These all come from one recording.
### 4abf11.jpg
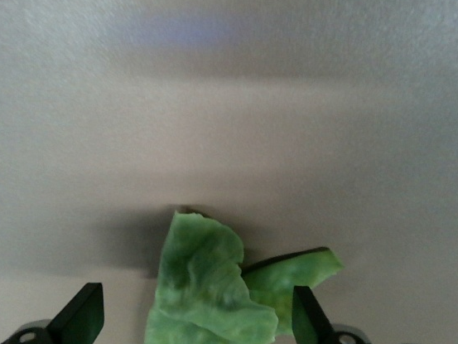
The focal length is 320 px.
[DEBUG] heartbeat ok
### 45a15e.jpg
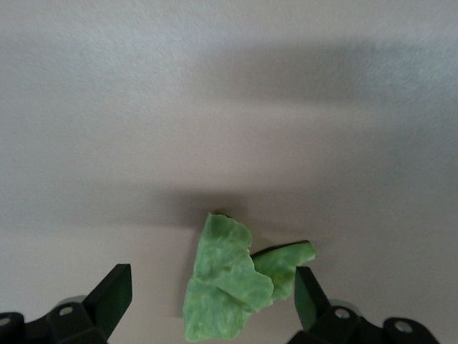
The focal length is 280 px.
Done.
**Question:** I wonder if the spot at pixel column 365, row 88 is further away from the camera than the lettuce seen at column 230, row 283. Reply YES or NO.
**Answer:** NO.

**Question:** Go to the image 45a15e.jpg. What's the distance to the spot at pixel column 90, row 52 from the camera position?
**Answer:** The spot at pixel column 90, row 52 sits about 6.9 inches away.

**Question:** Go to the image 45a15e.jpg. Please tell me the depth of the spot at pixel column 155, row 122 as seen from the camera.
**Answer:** About 7.4 inches from the camera.

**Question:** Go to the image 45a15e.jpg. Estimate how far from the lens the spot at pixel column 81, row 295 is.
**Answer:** Roughly 9.8 inches from the viewpoint.

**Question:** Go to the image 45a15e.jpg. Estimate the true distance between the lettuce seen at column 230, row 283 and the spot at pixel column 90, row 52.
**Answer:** 7.2 inches

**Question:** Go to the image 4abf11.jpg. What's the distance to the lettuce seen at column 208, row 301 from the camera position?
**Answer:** It's about 6.0 inches away.

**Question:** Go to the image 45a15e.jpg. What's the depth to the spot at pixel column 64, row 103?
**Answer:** I'd estimate 7.3 inches.

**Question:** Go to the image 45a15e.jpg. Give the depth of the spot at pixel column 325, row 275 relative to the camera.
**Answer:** It's about 9.0 inches away.

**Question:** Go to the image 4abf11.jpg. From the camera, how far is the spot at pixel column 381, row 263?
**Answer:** That's 6.7 inches.

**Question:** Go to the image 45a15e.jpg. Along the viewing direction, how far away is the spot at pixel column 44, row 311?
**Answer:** Roughly 10.2 inches from the viewpoint.

